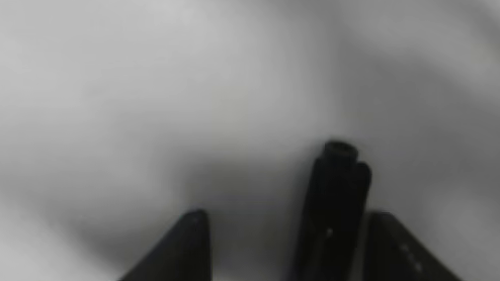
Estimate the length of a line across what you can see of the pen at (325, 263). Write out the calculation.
Physical size ≈ 1.3 cm
Endpoints: (293, 256), (349, 269)
Size in pixels = √((349 − 293)² + (269 − 256)²) = 57 px
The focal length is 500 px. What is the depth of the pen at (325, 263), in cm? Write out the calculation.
Depth = focal length × physical size / size in pixels = 500 × 1.3 / 57 = 11.4 cm
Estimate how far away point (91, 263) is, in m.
0.121
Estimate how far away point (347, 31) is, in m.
0.101
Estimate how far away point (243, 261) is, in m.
0.121
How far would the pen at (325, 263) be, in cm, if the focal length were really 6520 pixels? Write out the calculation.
Depth = focal length × physical size / size in pixels = 6520 × 1.3 / 57 = 148.7 cm
